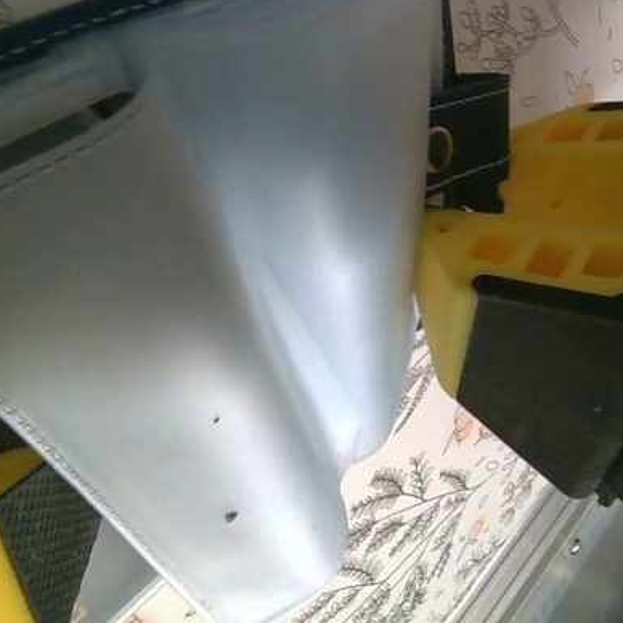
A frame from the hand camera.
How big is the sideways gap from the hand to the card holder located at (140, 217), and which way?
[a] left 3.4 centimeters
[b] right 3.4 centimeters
[a] left 3.4 centimeters
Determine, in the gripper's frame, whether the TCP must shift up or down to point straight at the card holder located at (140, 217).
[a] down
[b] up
[b] up
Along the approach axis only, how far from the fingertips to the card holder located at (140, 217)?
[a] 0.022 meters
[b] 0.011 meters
[b] 0.011 meters
